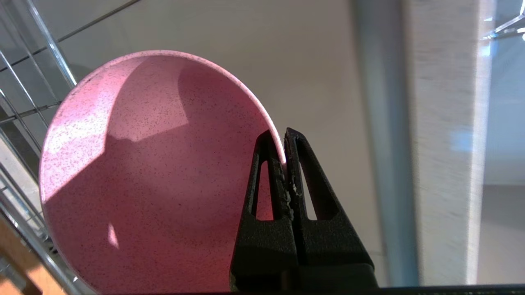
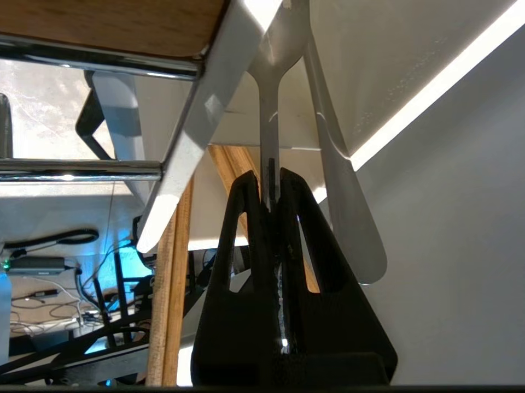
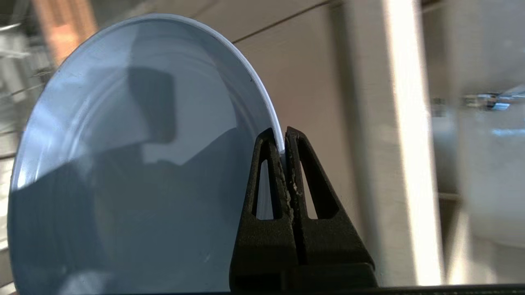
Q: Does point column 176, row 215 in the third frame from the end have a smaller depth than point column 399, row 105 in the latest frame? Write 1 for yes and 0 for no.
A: 1
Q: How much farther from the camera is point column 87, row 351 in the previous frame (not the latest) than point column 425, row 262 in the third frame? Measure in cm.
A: 5.0
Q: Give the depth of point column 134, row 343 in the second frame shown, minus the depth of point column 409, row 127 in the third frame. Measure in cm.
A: 6.1
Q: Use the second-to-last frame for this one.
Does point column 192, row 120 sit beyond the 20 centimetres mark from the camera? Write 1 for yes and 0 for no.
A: 0
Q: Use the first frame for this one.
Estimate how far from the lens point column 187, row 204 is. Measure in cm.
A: 18.0
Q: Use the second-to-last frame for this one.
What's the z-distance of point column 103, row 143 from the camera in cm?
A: 58.5
